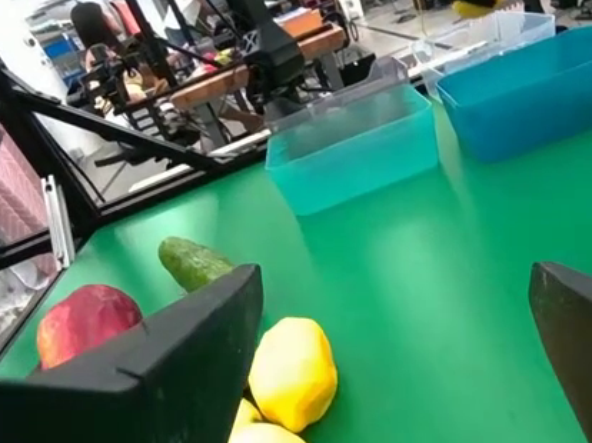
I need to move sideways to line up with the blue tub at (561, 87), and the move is 20.2 centimeters right.
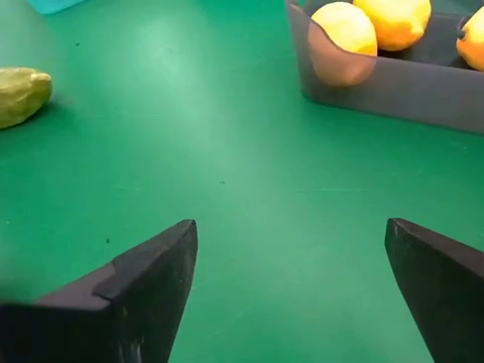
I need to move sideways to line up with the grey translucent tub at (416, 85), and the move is 9.7 centimeters right.
